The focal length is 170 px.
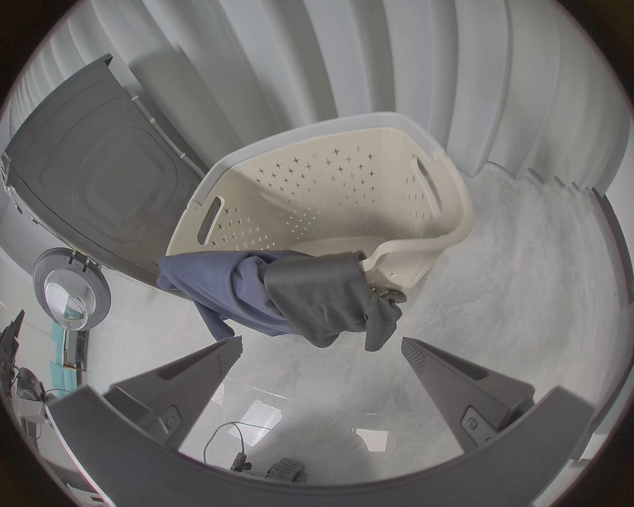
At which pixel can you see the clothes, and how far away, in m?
(298, 293), 0.168 m

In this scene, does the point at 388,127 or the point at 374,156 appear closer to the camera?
the point at 388,127

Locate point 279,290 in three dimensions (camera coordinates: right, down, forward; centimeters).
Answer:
(-3.8, 3.8, 16.8)

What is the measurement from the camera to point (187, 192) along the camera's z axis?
0.449 metres

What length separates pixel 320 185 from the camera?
36.0 centimetres

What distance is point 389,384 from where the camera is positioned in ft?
1.059

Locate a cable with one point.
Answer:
(242,438)

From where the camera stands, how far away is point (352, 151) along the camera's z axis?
280 mm

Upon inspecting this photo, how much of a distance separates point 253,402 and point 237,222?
0.498 metres

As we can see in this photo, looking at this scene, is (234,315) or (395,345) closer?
(234,315)

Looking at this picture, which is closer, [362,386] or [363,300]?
[363,300]

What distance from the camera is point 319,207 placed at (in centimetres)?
42.2

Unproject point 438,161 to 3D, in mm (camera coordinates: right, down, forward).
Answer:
(132, -101, 150)

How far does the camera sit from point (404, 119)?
0.198 meters

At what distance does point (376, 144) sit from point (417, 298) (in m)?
0.370

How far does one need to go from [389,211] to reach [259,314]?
0.345 m

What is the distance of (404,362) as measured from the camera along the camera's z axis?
0.336m

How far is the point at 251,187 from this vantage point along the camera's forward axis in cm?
36.1

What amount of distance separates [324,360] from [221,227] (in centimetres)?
39.4
